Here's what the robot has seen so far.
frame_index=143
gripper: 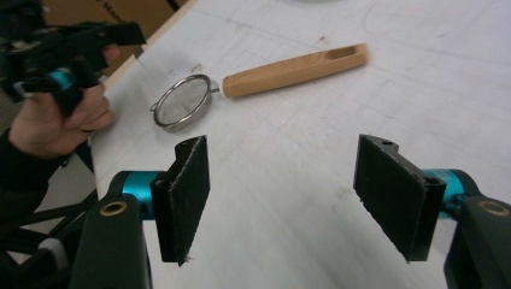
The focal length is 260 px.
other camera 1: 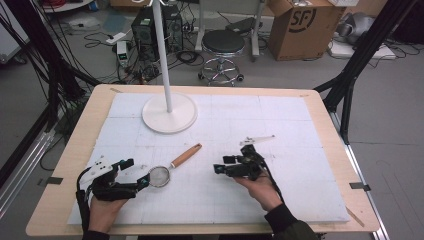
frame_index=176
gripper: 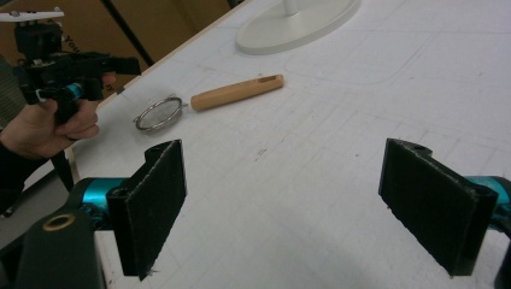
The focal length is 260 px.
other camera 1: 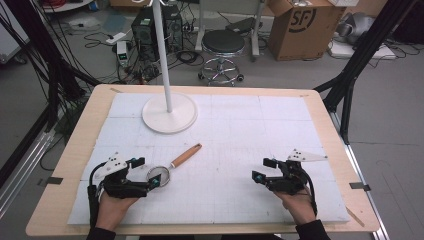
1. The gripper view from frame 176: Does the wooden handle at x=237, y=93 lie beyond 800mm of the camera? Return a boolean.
false
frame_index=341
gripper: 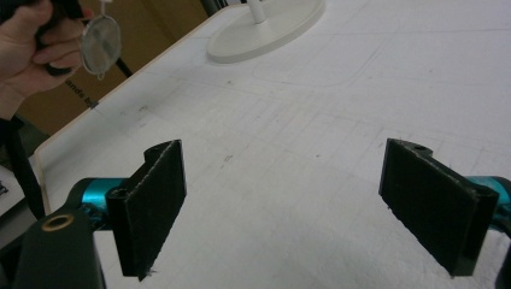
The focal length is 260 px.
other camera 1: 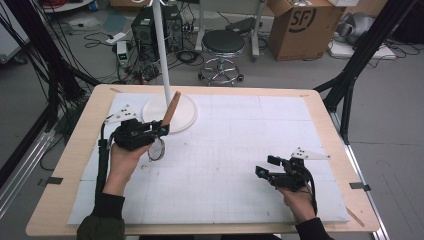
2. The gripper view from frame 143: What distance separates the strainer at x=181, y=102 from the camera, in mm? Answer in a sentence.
The image puts the strainer at x=181, y=102 at a depth of 293mm.
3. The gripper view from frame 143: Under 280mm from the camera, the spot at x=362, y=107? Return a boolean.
true
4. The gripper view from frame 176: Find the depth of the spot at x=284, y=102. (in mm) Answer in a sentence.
Along the camera's viewing axis, the spot at x=284, y=102 is 284mm out.
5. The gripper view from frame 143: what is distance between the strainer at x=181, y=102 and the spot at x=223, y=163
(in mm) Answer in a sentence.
The real-world distance between the strainer at x=181, y=102 and the spot at x=223, y=163 is approximately 119mm.
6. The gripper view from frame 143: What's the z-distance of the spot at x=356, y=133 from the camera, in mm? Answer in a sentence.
In camera coordinates, the spot at x=356, y=133 has a depth of 166mm.
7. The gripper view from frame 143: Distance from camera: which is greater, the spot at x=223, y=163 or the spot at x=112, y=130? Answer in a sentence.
As for the spot at x=223, y=163 and the spot at x=112, y=130, the farther away is the spot at x=112, y=130.
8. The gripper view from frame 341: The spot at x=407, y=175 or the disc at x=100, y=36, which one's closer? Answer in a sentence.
Of the disc at x=100, y=36 and the spot at x=407, y=175, nearest the camera position is the spot at x=407, y=175.
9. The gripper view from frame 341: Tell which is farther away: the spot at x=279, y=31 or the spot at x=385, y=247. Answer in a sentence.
Checking the spot at x=279, y=31 against the spot at x=385, y=247, the farther from the camera turns out to be the spot at x=279, y=31.
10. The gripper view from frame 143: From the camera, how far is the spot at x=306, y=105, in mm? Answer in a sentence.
The distance between the lens and the spot at x=306, y=105 is 199mm.
